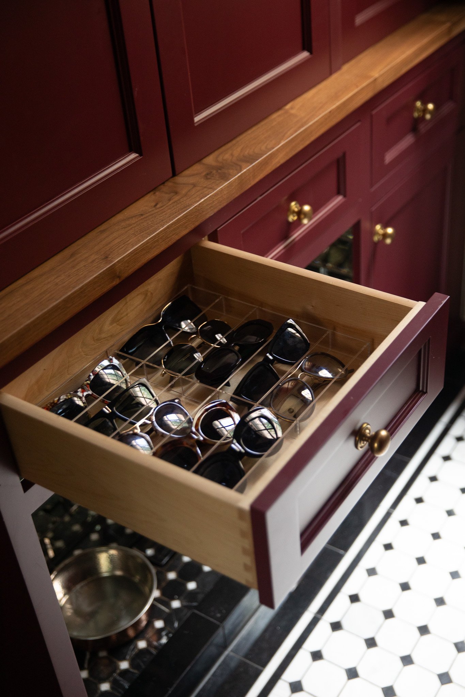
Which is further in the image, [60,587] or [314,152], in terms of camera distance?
[60,587]

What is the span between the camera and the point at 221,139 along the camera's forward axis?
1347 millimetres

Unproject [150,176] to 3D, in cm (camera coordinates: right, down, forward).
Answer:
(-14, -29, 122)

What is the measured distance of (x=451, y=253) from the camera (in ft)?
7.22

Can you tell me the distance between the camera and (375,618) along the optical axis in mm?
1765

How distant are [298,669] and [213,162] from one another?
1154mm

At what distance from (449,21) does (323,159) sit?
1.99ft

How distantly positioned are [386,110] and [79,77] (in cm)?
83

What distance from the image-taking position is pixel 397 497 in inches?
80.6

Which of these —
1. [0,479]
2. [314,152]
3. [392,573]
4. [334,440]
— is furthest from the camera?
[392,573]

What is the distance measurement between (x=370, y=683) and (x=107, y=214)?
118 centimetres

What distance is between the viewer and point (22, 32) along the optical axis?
37.6 inches

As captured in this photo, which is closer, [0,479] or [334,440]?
[334,440]

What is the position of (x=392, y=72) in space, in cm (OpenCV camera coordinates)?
(35, -59, 158)

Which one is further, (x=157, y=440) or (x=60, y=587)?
(x=60, y=587)

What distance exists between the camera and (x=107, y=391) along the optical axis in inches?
42.2

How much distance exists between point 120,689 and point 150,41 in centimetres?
138

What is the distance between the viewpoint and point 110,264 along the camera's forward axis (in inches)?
41.7

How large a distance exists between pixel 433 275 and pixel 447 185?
26 centimetres

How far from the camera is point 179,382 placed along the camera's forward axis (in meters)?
1.14

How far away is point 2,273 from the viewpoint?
102 cm

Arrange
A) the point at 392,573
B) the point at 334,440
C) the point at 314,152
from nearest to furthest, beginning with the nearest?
the point at 334,440
the point at 314,152
the point at 392,573

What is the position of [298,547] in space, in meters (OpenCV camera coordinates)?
(0.08, 0.23, 0.86)
